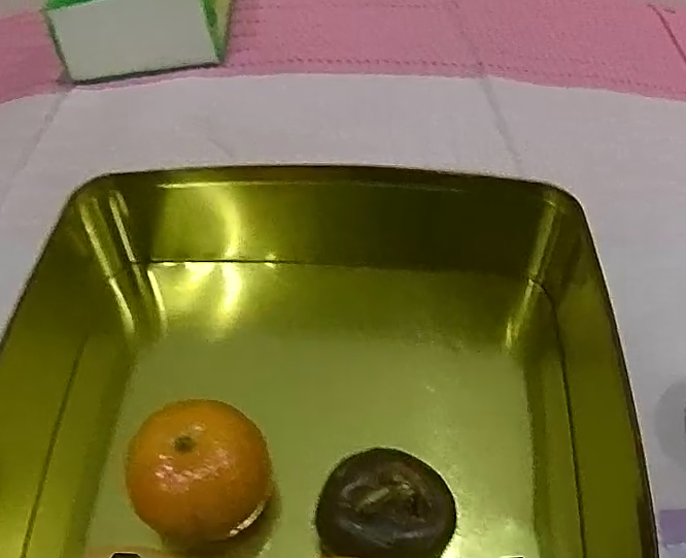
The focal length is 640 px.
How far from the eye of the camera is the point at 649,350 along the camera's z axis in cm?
21.8

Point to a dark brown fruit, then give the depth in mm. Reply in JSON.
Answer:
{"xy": [386, 513], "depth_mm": 157}

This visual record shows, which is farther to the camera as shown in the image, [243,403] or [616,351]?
[243,403]

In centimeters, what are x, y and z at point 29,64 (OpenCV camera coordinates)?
(-20.7, -15.5, 37.8)

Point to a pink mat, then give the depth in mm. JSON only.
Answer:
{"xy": [623, 33], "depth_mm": 389}

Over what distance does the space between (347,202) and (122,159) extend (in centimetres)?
13.9

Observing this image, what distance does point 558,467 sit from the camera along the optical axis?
18.7 cm

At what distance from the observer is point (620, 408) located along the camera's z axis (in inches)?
6.01

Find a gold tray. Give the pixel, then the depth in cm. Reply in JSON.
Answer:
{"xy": [314, 183], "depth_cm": 21.1}

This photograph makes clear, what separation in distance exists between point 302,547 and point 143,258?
0.425 feet

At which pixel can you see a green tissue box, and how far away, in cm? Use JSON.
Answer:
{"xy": [149, 2], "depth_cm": 31.9}

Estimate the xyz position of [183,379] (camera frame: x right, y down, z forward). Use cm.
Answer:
(-5.4, 3.3, 21.0)

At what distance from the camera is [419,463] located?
0.563 ft

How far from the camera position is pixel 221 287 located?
23.6cm

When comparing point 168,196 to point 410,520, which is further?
point 168,196

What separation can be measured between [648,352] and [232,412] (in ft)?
0.50

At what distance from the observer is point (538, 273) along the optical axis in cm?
23.2

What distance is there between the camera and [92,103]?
33.5cm

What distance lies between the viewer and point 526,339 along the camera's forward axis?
0.721 feet

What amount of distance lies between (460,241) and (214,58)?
0.673 feet

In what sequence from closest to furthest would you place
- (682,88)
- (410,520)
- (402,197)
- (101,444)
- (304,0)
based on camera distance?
(410,520), (101,444), (402,197), (682,88), (304,0)
